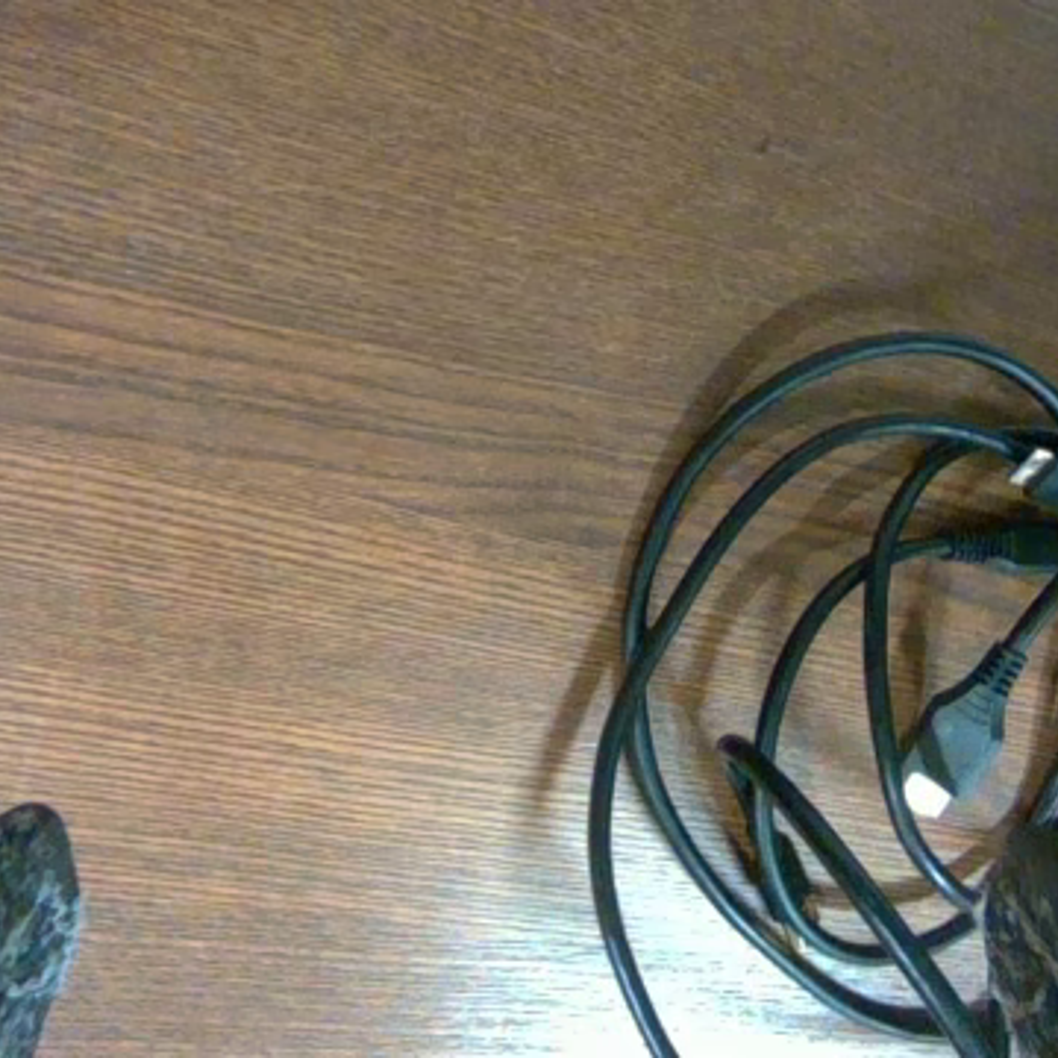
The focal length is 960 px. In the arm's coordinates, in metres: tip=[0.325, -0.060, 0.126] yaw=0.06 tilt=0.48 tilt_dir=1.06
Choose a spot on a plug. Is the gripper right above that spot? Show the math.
Plug: pixel (950, 750)
Spot straight below the gripper: (393, 638)
Error right in the picture: about 0.152 m
Error up in the picture: about -0.035 m
Picture right, in the arm's axes = (cos(yaw), sin(yaw)) = (cos(0.06), sin(0.06)) = (0.998, 0.060)
Picture up, in the arm's axes = (-sin(yaw), cos(yaw)) = (-0.060, 0.998)
Move = error right * picture right + error up * picture up = 0.152 * (0.998, 0.060) + (-0.035) * (-0.060, 0.998) = (0.154, -0.026) m
Target = tip + move = (0.325, -0.060) + (0.154, -0.026) = (0.479, -0.086) m
Distance to move = sqrt(0.154^2 + (-0.026)^2) = 0.156 m
Lined up (within 0.02 m)? 0.156 >= 0.02, so no
